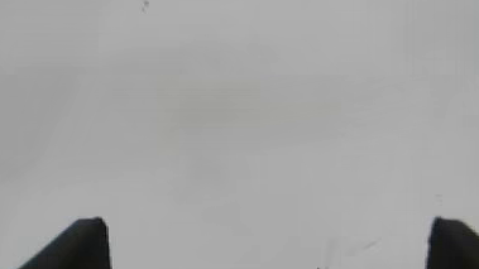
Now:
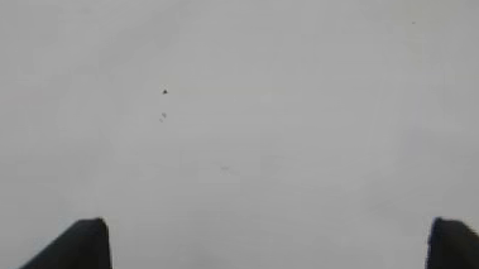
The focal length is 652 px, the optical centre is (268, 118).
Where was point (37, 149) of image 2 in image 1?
[15, 48]
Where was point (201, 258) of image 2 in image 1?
[201, 160]
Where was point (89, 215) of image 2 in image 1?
[81, 119]
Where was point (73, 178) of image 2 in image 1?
[59, 79]
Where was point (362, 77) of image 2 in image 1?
out of view
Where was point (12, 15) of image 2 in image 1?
out of view
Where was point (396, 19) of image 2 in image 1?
out of view
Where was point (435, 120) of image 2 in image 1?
out of view
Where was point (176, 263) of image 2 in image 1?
[176, 166]
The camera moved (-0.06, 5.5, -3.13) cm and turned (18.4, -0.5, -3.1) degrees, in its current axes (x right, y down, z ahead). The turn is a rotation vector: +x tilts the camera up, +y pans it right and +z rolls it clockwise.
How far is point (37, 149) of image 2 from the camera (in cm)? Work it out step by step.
In image 1: (15, 48)
Lens distortion: small
With the camera's turn undone = (15, 48) rotated by (-18.4, 0.5, 3.1) degrees = (16, 246)
Shift in y = 246 - 149 = 97 px
Pixels from centre = 246 - 118 = 128 px
Depth = (focal length * move down - pixels from centre * move ahead) / shift = (652 * 5.5 - 128 * (-3.13)) / 97 = (3586 - (-400.64)) / 97 = 3986.64 / 97 = 41.1 cm
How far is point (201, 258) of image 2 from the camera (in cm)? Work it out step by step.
In image 1: (201, 160)
Lens distortion: small
With the camera's turn undone = (201, 160) rotated by (-18.4, 0.5, 3.1) degrees = (194, 378)
Shift in y = 378 - 258 = 120 px
Pixels from centre = 378 - 118 = 260 px
Depth = (focal length * move down - pixels from centre * move ahead) / shift = (652 * 5.5 - 260 * (-3.13)) / 120 = (3586 - (-813.8)) / 120 = 4399.8 / 120 = 36.7 cm
